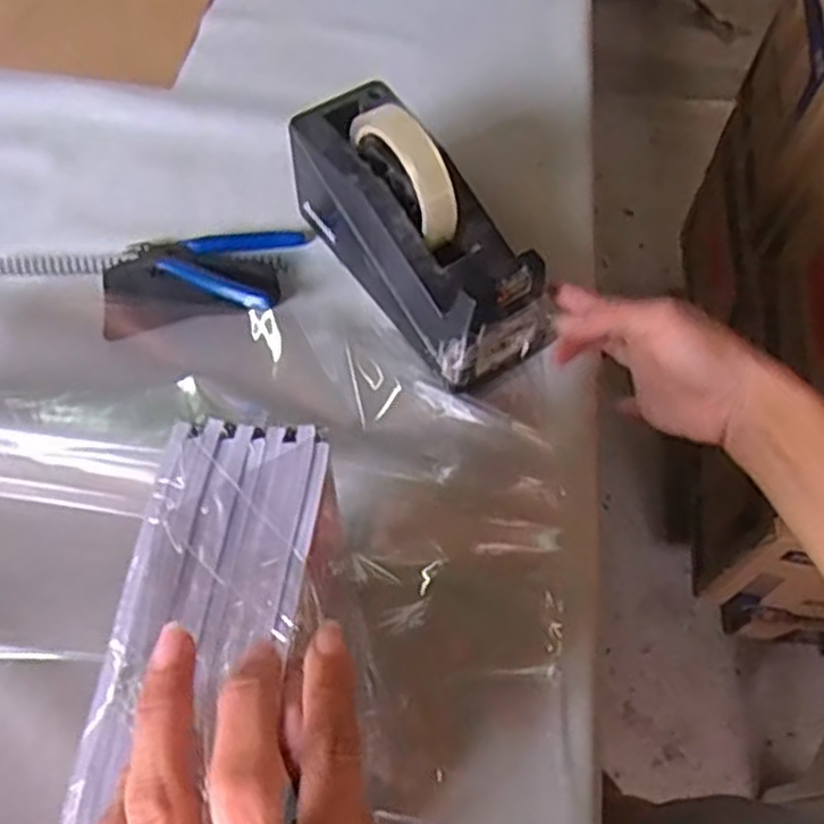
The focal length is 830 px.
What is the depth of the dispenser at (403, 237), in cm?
54.3
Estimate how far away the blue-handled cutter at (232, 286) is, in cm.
59.3
